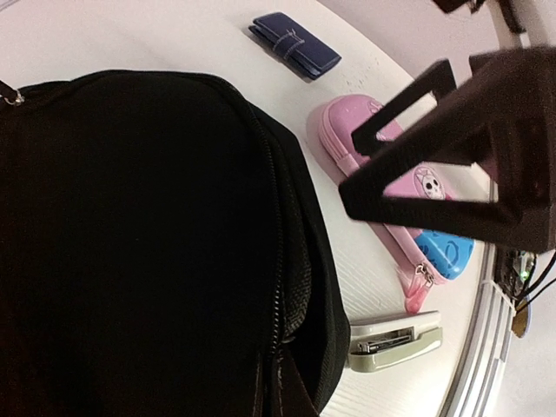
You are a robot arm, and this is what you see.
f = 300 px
camera depth of the spot at pixel (56, 327) ... 12.2 cm
the dark blue wallet-the spot at pixel (203, 263) closer to camera ... The spot at pixel (203, 263)
measured depth of the spot at pixel (196, 293) ... 14.9 cm
